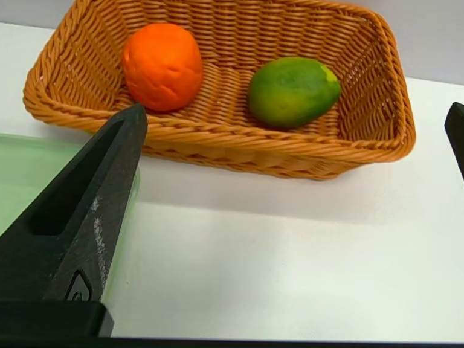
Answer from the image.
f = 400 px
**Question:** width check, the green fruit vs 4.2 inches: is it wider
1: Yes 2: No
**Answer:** 2

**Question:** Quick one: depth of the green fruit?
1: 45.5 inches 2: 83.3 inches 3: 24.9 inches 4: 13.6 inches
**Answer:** 4

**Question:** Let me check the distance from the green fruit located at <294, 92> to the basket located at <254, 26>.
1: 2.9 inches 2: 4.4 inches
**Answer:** 2

